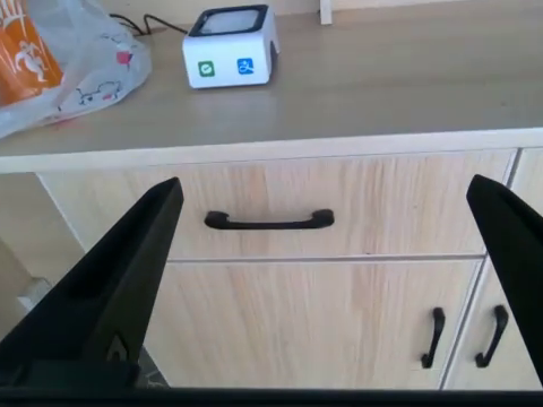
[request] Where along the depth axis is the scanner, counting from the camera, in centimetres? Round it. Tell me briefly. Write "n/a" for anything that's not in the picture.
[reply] The photo places the scanner at a depth of 34cm.
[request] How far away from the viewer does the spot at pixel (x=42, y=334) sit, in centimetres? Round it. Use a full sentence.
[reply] The spot at pixel (x=42, y=334) appears at a camera distance of 7cm.
